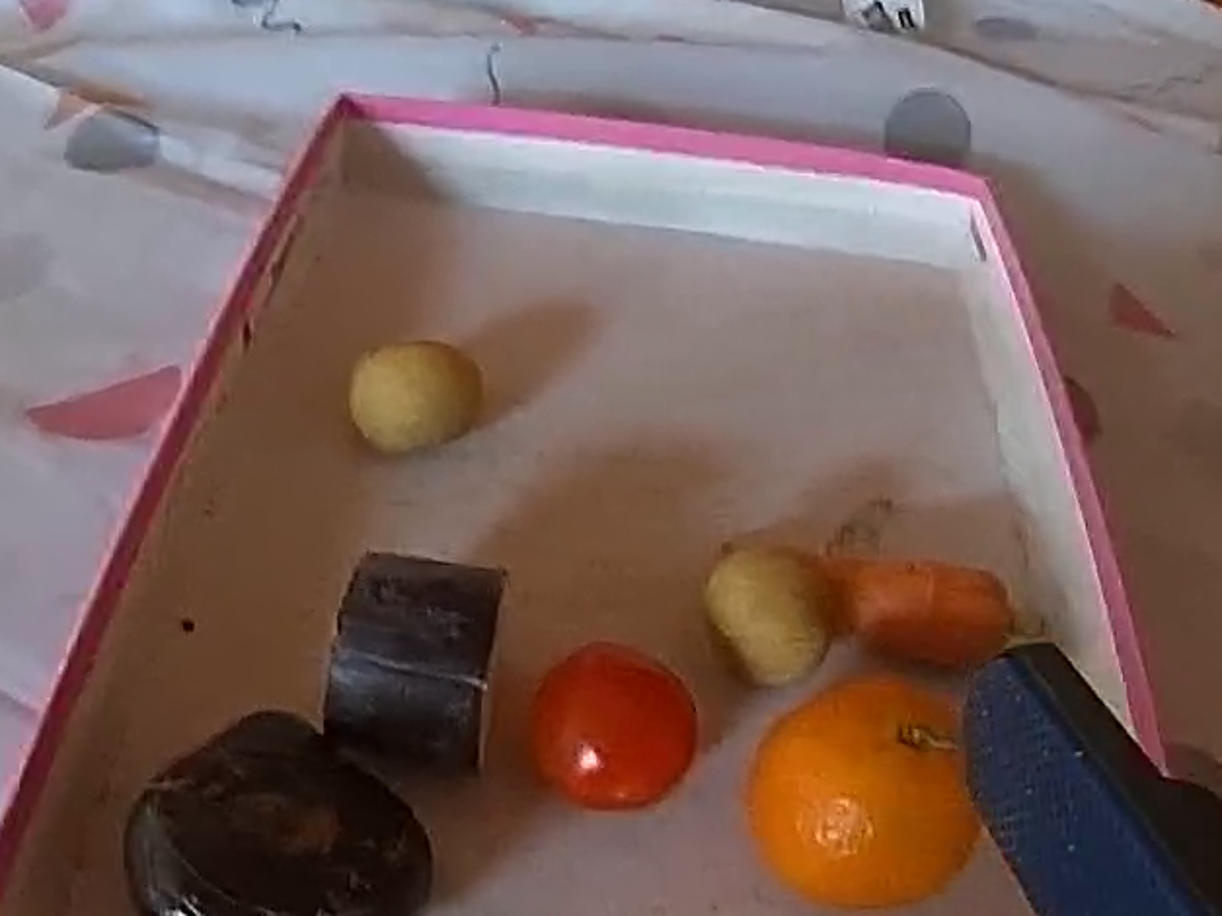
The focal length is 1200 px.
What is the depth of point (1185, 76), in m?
0.437
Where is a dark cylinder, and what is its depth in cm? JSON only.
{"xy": [416, 663], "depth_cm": 18.6}
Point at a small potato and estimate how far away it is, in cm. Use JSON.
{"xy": [766, 614], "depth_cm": 20.7}
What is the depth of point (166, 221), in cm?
33.5
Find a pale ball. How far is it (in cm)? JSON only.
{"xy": [416, 394], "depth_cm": 25.4}
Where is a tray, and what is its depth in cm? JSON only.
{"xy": [679, 151], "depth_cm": 32.7}
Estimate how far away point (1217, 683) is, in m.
0.223
